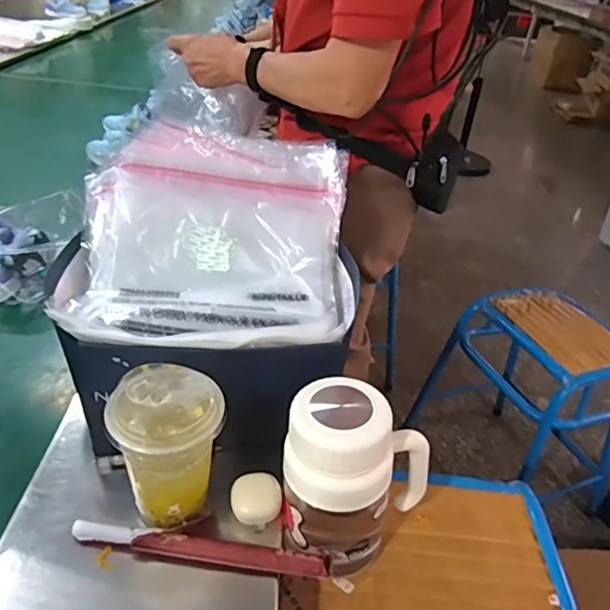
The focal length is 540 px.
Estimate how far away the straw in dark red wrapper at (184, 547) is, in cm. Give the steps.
Edge pixels: (73, 523), (328, 563)
Actual span ≈ 22.3 cm
Apparent span = √((328 − 73)² + (563 − 523)²) = 258 px
Distance = focal length × actual span / apparent span = 540 × 22.3 / 258 = 46.7 cm
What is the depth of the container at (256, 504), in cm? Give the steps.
Edge pixels: (256, 472), (257, 529)
Actual span ≈ 5.4 cm
Apparent span = √((257 − 256)² + (529 − 472)²) = 57 px
Distance = focal length × actual span / apparent span = 540 × 5.4 / 57 = 51.2 cm
